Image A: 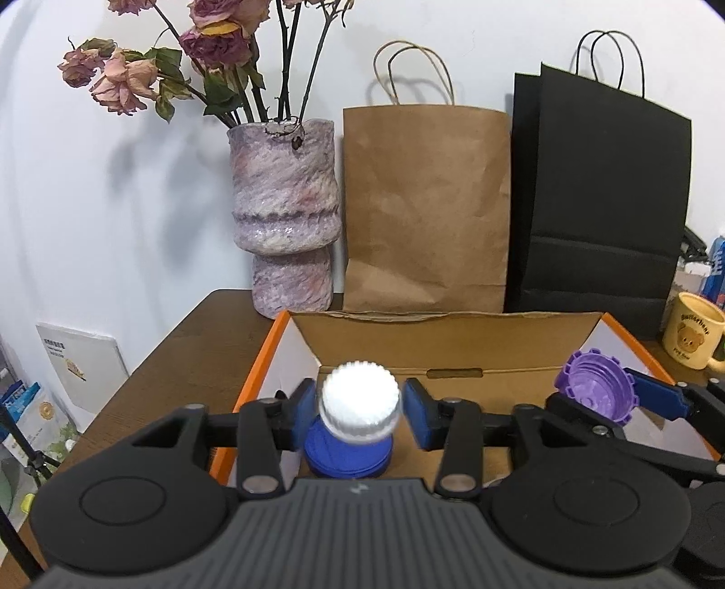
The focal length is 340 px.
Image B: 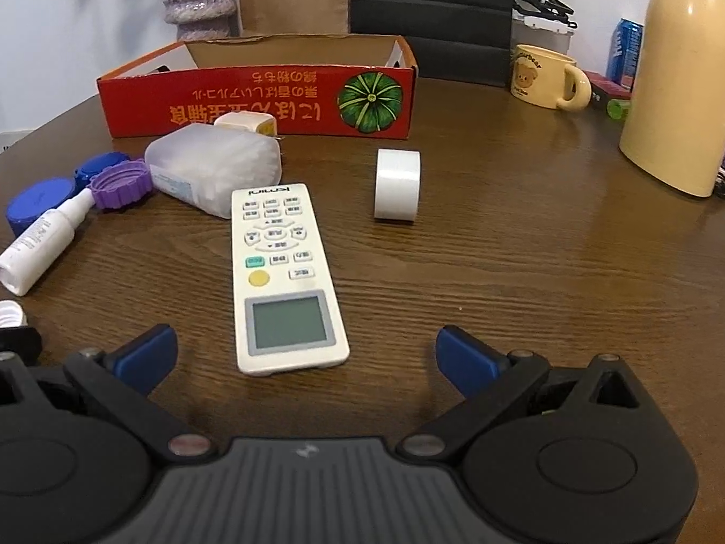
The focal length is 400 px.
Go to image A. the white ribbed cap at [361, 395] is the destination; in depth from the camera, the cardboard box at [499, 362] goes closer
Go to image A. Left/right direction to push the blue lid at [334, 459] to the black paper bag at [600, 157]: right.
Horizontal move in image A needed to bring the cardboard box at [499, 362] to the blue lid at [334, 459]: left.
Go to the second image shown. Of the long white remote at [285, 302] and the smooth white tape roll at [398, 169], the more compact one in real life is the smooth white tape roll.
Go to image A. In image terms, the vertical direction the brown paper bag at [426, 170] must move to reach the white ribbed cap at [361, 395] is down.
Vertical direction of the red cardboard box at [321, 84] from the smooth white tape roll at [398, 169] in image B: up
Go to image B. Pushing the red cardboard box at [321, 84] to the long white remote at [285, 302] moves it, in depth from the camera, closer
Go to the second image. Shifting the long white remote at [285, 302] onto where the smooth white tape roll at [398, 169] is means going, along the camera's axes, 2.5 inches to the right, 2.7 inches up and 1.9 inches forward.
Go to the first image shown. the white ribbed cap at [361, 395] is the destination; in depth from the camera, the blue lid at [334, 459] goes closer
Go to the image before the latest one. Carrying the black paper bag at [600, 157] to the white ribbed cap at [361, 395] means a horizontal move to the left in the frame.
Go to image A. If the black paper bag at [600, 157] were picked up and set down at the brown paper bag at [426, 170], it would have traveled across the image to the left.
